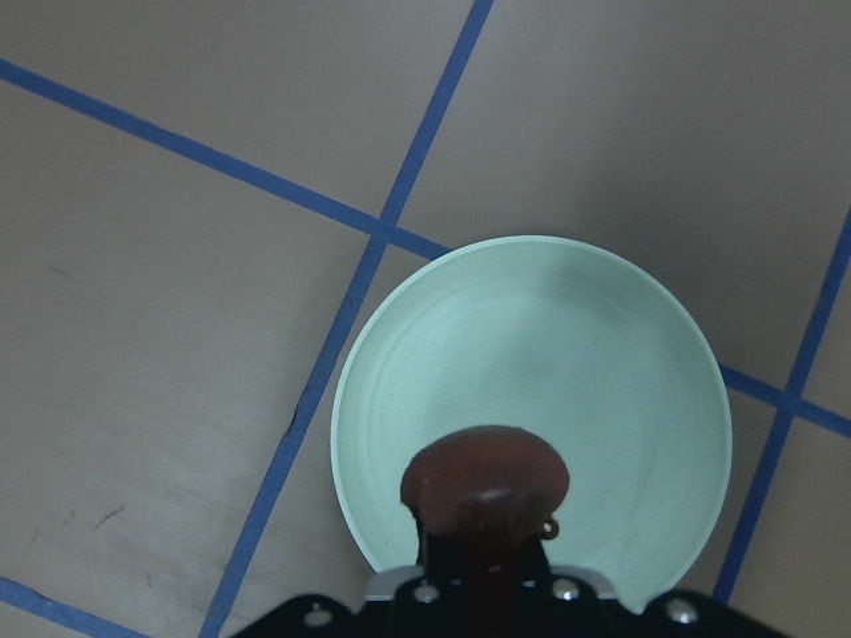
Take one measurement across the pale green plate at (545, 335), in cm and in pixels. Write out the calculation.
True span: about 19.6 cm
Edges: (340, 384), (730, 444)
Span in the image = sqrt((730 - 340)^2 + (444 - 384)^2) = 395 px
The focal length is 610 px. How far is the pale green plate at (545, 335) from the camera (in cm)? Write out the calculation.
Distance = focal length * true span / span in the image = 610 * 19.6 / 395 = 30.3 cm
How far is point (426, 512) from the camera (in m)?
0.146
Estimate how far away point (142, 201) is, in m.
0.320
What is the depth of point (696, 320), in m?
0.335
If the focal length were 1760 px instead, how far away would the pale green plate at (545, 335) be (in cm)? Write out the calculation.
Distance = focal length * true span / span in the image = 1760 * 19.6 / 395 = 87.3 cm
